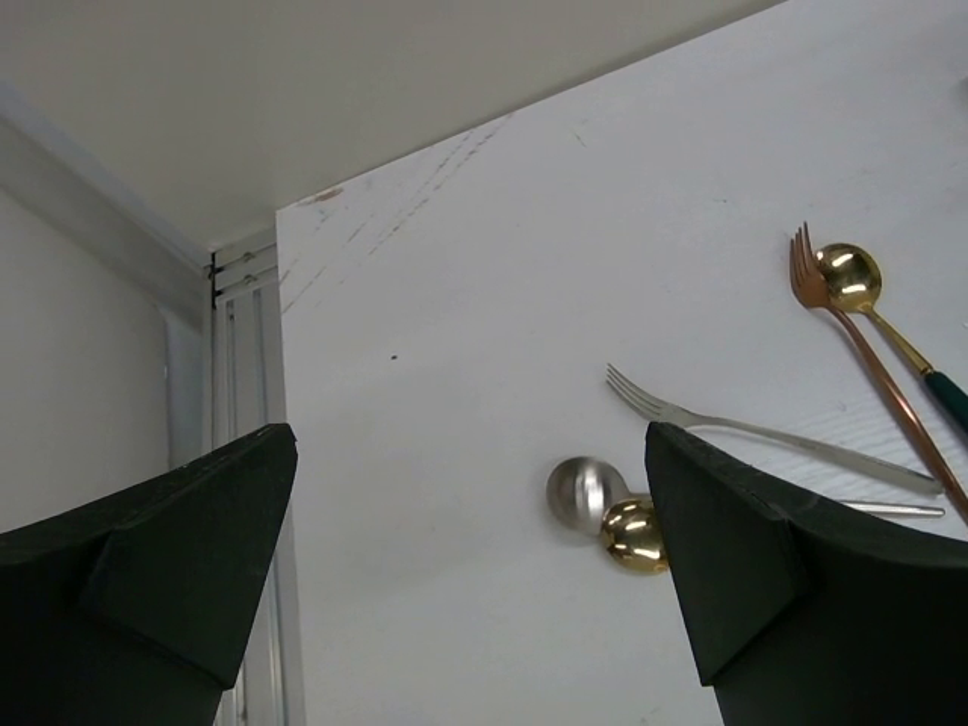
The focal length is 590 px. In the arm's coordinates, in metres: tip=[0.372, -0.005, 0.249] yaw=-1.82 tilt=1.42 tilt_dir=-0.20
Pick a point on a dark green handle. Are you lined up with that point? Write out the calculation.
Dark green handle: pixel (946, 397)
Spot straight below the gripper: (593, 592)
Gap right in the image ~ 0.209 m
Gap up in the image ~ 0.092 m
Image right, in the arm's axes = (cos(yaw), sin(yaw)) = (cos(-1.82), sin(-1.82)) = (-0.247, -0.969)
Image up, in the arm's axes = (-sin(yaw), cos(yaw)) = (0.969, -0.247)
Move = gap right * image right + gap up * image up = 0.209 * (-0.247, -0.969) + 0.092 * (0.969, -0.247) = (0.038, -0.225) m
Target = tip + move = (0.372, -0.005) + (0.038, -0.225) = (0.410, -0.230) m
Length of the move = sqrt(0.038**2 + (-0.225)**2) = 0.228 m
Lined up (within 0.02 m)? 0.228 >= 0.02, so no
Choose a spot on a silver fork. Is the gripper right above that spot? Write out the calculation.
Silver fork: pixel (654, 409)
Spot straight below the gripper: (593, 592)
Gap right in the image ~ 0.049 m
Gap up in the image ~ 0.108 m
Image right, in the arm's axes = (cos(yaw), sin(yaw)) = (cos(-1.82), sin(-1.82)) = (-0.247, -0.969)
Image up, in the arm's axes = (-sin(yaw), cos(yaw)) = (0.969, -0.247)
Move = gap right * image right + gap up * image up = 0.049 * (-0.247, -0.969) + 0.108 * (0.969, -0.247) = (0.093, -0.074) m
Target = tip + move = (0.372, -0.005) + (0.093, -0.074) = (0.465, -0.079) m
Length of the move = sqrt(0.093**2 + (-0.074)**2) = 0.119 m
Lined up (within 0.02 m)? 0.119 >= 0.02, so no
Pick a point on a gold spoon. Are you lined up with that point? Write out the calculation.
Gold spoon: pixel (852, 273)
Spot straight below the gripper: (593, 592)
Gap right in the image ~ 0.180 m
Gap up in the image ~ 0.175 m
Image right, in the arm's axes = (cos(yaw), sin(yaw)) = (cos(-1.82), sin(-1.82)) = (-0.247, -0.969)
Image up, in the arm's axes = (-sin(yaw), cos(yaw)) = (0.969, -0.247)
Move = gap right * image right + gap up * image up = 0.180 * (-0.247, -0.969) + 0.175 * (0.969, -0.247) = (0.125, -0.218) m
Target = tip + move = (0.372, -0.005) + (0.125, -0.218) = (0.497, -0.223) m
Length of the move = sqrt(0.125**2 + (-0.218)**2) = 0.251 m
Lined up (within 0.02 m)? 0.251 >= 0.02, so no
